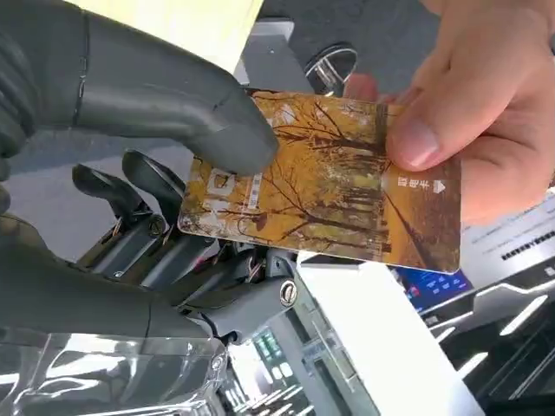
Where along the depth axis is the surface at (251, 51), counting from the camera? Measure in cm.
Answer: 156.1 centimeters
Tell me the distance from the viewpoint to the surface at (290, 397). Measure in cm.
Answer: 362.6 centimeters
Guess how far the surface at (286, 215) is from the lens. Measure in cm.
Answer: 11.7 centimeters
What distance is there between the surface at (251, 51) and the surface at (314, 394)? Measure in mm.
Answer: 3123 millimeters
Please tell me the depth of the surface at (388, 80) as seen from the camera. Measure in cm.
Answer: 254.1 centimeters
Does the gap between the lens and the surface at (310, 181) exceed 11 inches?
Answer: Nope
